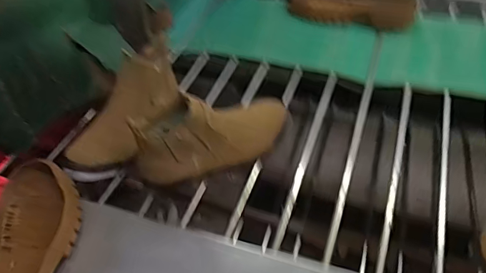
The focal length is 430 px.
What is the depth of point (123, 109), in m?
0.70
